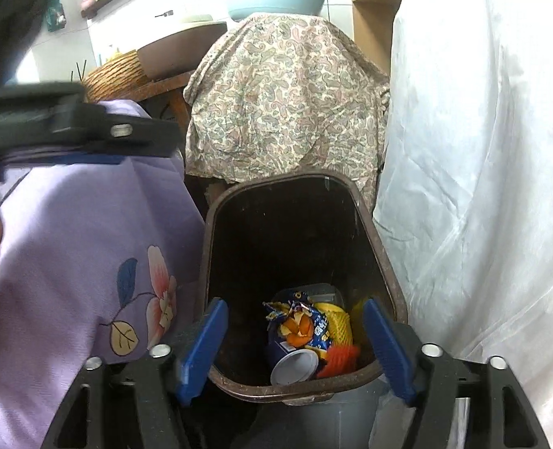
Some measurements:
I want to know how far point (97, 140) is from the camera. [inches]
roughly 3.3 in

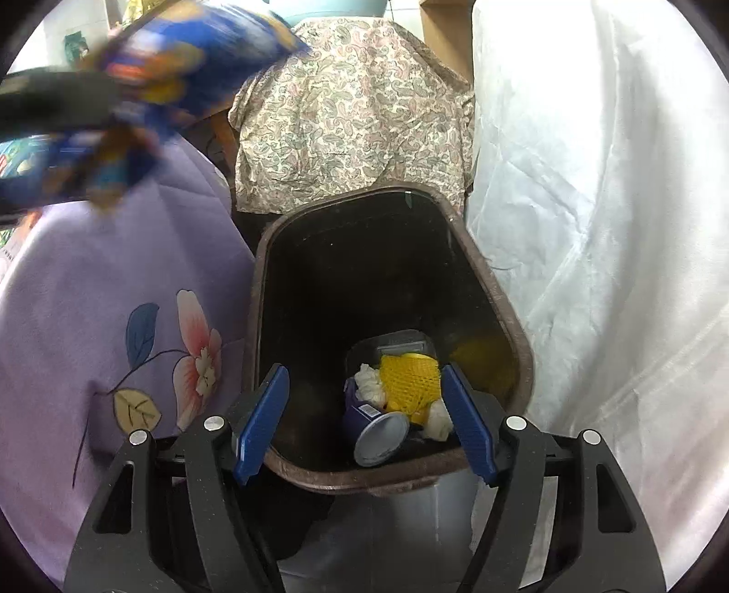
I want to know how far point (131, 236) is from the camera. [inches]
roughly 5.5 in

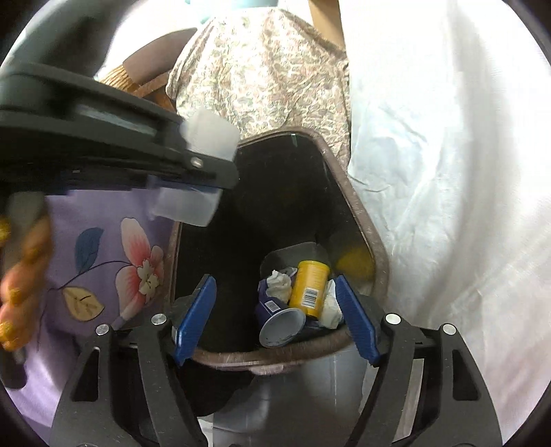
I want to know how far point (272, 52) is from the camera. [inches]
roughly 17.6 in

